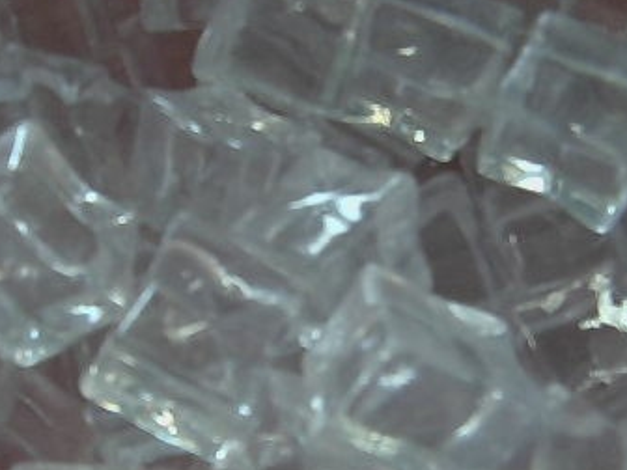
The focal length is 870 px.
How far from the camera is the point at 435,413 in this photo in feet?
0.36

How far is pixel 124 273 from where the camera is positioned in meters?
0.12

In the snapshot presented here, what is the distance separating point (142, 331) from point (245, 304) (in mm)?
14

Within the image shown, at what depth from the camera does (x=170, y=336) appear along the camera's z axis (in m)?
0.12

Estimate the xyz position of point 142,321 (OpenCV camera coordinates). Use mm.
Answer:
(-23, 11, 114)

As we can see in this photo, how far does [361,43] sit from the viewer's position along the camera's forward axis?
0.15 m

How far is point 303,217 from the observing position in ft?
0.42

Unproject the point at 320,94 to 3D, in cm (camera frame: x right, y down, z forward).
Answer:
(0.1, -2.3, 14.6)

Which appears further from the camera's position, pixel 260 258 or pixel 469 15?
pixel 469 15

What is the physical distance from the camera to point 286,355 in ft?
0.39

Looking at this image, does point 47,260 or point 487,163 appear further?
point 487,163

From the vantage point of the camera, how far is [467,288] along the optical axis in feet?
0.49

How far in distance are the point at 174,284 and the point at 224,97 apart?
4.0 cm

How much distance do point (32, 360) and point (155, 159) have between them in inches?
1.50

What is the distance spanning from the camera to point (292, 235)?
125 mm

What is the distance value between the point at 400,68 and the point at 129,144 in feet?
0.15

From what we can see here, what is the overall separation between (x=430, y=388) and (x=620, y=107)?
59 mm

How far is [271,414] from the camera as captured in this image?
115 millimetres

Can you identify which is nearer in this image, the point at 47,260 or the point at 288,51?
the point at 47,260

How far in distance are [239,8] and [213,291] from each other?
51mm

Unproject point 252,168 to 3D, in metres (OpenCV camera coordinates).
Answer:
(-0.009, -0.010, 0.133)
